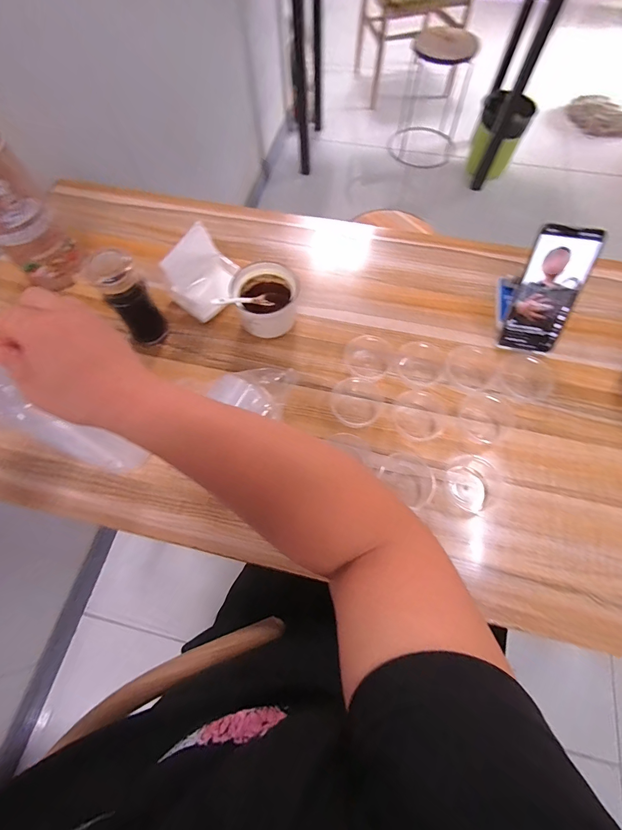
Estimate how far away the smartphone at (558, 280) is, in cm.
49.4
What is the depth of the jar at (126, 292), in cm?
50.0
